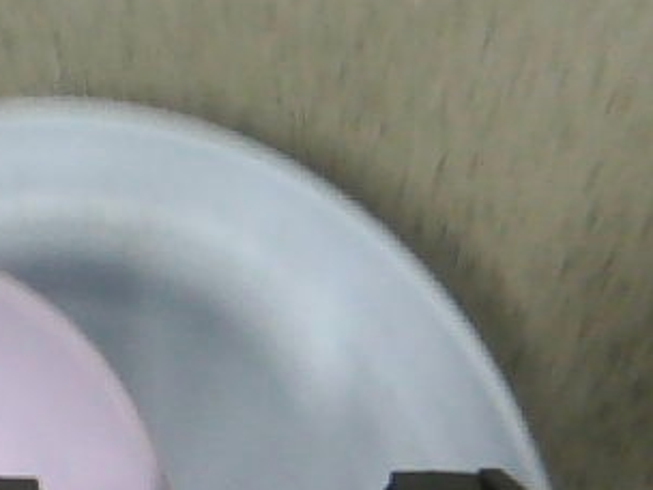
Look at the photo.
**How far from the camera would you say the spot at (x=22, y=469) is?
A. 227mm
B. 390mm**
A. 227mm

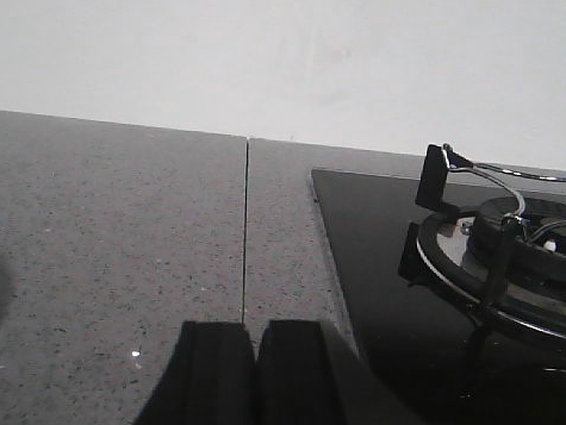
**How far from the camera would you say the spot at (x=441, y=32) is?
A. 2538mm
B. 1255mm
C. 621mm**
C. 621mm

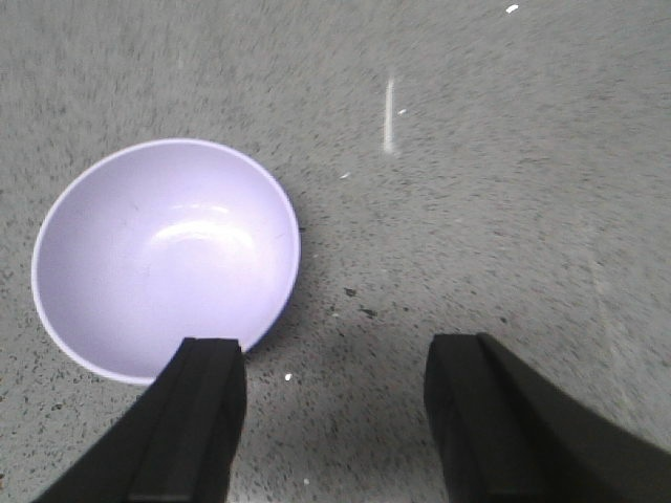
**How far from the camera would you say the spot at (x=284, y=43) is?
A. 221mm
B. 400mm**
B. 400mm

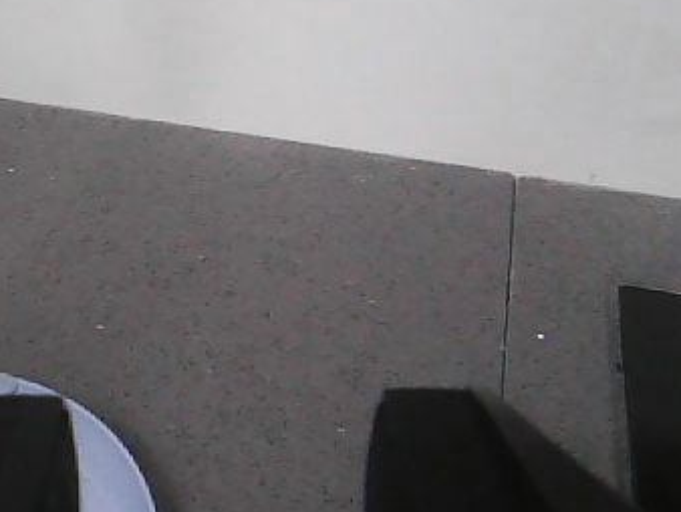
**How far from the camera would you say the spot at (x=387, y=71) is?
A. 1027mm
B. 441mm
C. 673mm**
C. 673mm

